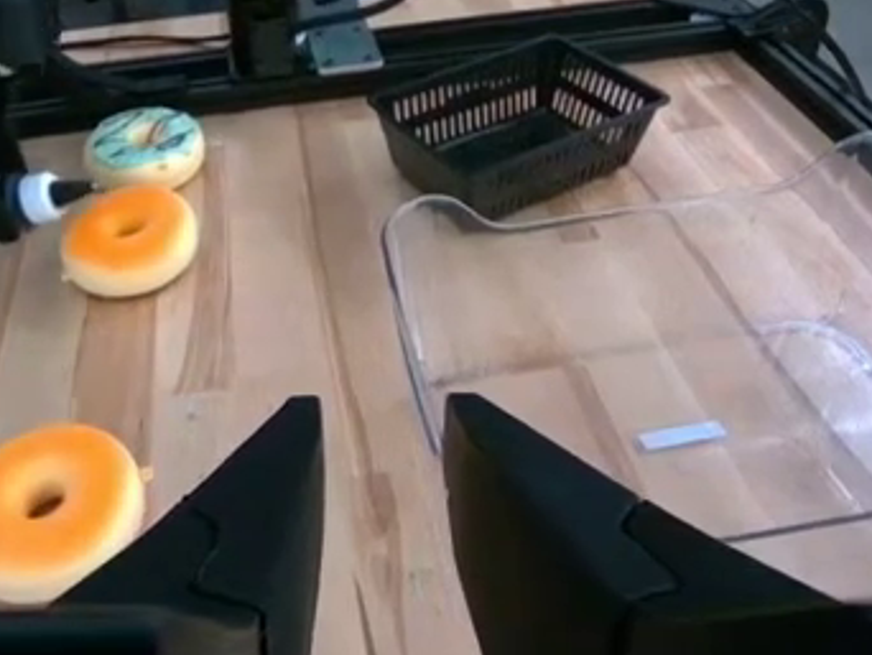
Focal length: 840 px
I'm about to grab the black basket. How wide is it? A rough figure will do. 16 cm
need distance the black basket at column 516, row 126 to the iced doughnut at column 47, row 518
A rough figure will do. 40 cm
